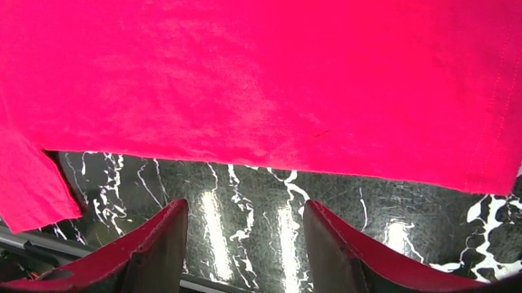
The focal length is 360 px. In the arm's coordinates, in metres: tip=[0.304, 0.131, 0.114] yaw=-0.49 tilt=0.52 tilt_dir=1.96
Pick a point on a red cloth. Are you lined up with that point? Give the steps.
Red cloth: at (375, 57)
Spot straight below the gripper: (311, 113)
Error right in the picture ≈ 0.034 m
Error up in the picture ≈ 0.041 m
Picture right, in the arm's axes = (cos(yaw), sin(yaw)) = (cos(-0.49), sin(-0.49)) = (0.882, -0.471)
Picture up, in the arm's axes = (-sin(yaw), cos(yaw)) = (0.471, 0.882)
Move = error right × picture right + error up × picture up = 0.034 × (0.882, -0.471) + 0.041 × (0.471, 0.882) = (0.049, 0.020) m
Goal = tip + move = (0.304, 0.131) + (0.049, 0.020) = (0.353, 0.151) m
Distance to move = √(0.049² + 0.020²) = 0.053 m
Lined up (within 0.02 m)? 0.053 ≥ 0.02, so no
